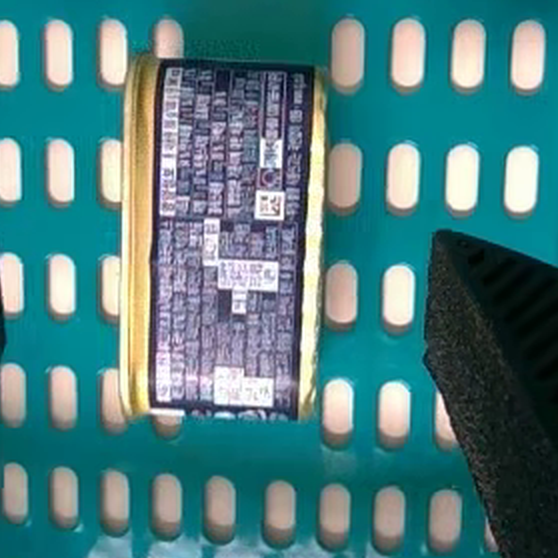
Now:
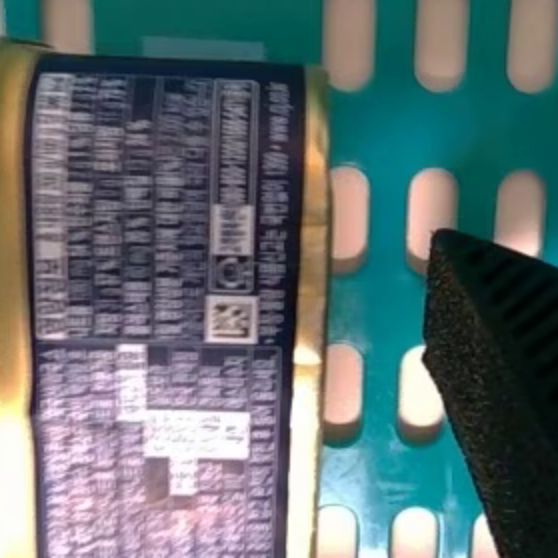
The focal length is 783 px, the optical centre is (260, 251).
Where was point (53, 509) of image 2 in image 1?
[161, 320]
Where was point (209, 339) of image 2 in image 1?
[256, 216]
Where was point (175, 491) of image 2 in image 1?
[234, 310]
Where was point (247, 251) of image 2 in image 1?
[279, 165]
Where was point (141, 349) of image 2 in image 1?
[217, 222]
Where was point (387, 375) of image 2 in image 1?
[373, 287]
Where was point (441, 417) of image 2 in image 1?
[411, 316]
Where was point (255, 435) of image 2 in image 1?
[282, 276]
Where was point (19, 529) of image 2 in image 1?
[141, 332]
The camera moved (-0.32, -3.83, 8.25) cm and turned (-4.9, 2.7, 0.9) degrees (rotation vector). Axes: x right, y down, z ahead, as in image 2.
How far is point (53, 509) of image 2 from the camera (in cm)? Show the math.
Same point in image 1: (161, 320)
Lens distortion: small
With the camera's turn undone = (161, 320) rotated by (4.9, -2.7, -0.9) degrees = (124, 255)
Disparity in y = 255 - 509 = -254 px
Pixels from centre = 255 - 251 = 4 px
Depth = (focal length * move down - pixels from centre * move ahead) / disparity = (783 * (-3.83) - 4 * 8.25) / (-254) = (-2998.89 - 33) / (-254) = -3031.89 / (-254) = 11.9 cm
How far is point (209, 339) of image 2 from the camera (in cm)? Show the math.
Same point in image 1: (256, 216)
Lens distortion: small
With the camera's turn undone = (256, 216) rotated by (4.9, -2.7, -0.9) degrees = (218, 149)
Disparity in y = 149 - 339 = -190 px
Pixels from centre = 149 - 251 = -102 px
Depth = (focal length * move down - pixels from centre * move ahead) / disparity = (783 * (-3.83) - (-102) * 8.25) / (-190) = (-2998.89 - (-841.5)) / (-190) = -2157.39 / (-190) = 11.4 cm
